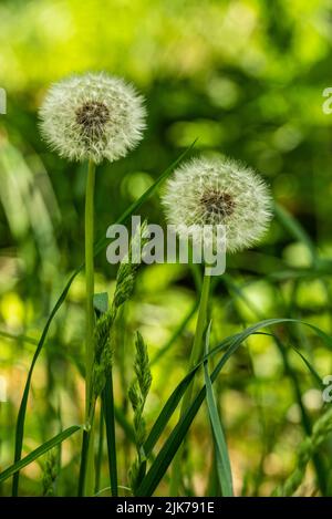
Seen from the camera, the seed head center located at (217, 203) lies at a depth of 484mm.
The distance between the lens and the green stem located at (90, 317) is 468mm.
In camera coordinates, the dandelion seed located at (218, 201) has a depth of 484mm.
The distance between the lens and the spot at pixel (258, 191) is 498mm.
The spot at pixel (86, 139) has a depth from the camera of 486mm.
The direct distance between the green stem located at (90, 317) and the seed head center located at (217, 203) works out to 70mm.
The scene depth at the spot at pixel (128, 139) is 491mm.
From where the picture was taken, the spot at pixel (261, 201) is about 492mm away.
